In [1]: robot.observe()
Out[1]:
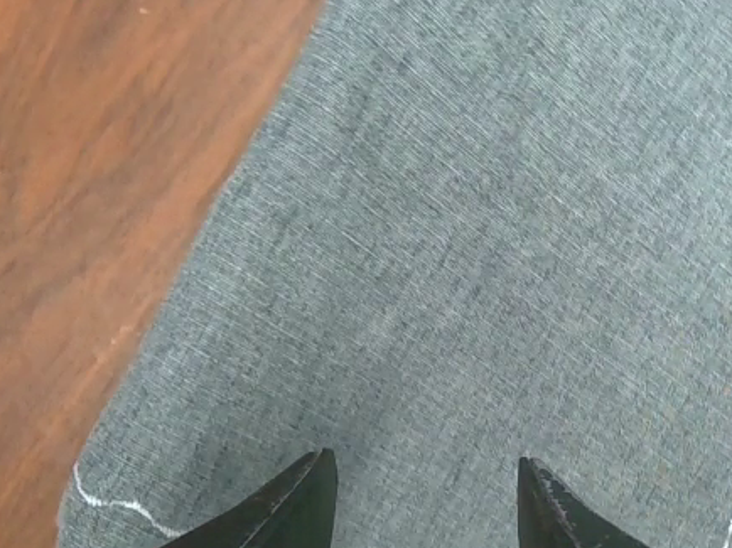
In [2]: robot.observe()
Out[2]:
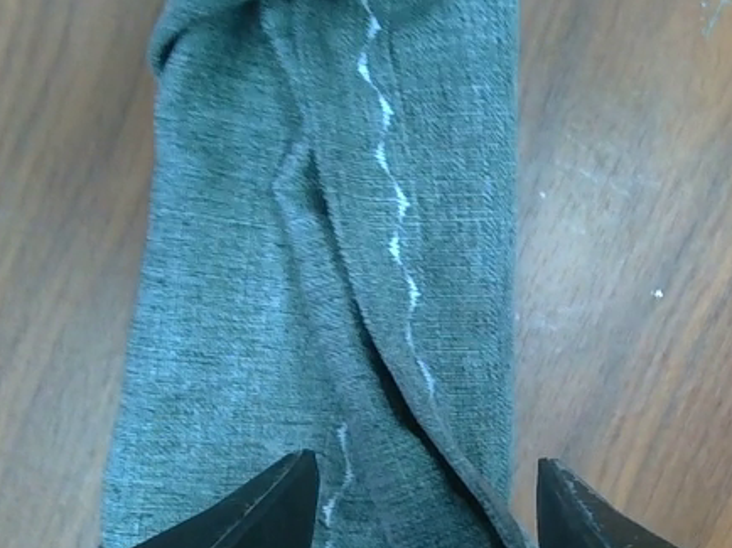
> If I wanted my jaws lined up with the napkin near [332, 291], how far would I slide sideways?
My estimate is 0.024 m to the left.
